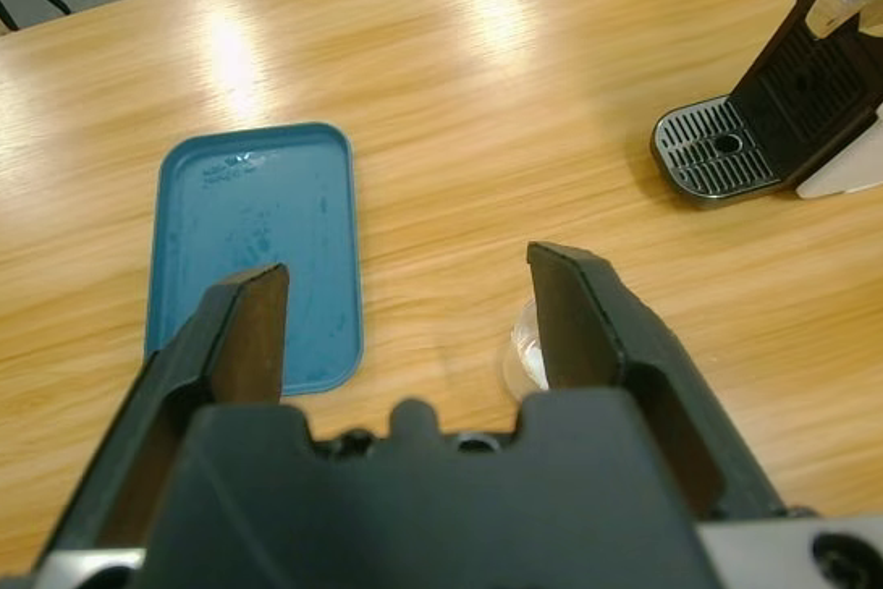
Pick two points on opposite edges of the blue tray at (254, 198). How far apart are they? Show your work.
True span ≈ 17.0 cm
Edges: (152, 258), (356, 258)
Span in the image = 356 - 152 = 204 px
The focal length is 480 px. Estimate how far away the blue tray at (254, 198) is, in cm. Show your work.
Distance from the camera = focal length × true span / span in the image = 480 × 17.0 / 204 = 40.0 cm
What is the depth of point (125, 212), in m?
0.43
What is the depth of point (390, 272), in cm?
38.6
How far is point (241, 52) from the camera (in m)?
0.47
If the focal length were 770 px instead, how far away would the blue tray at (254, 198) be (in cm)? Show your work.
Distance from the camera = focal length × true span / span in the image = 770 × 17.0 / 204 = 64.2 cm
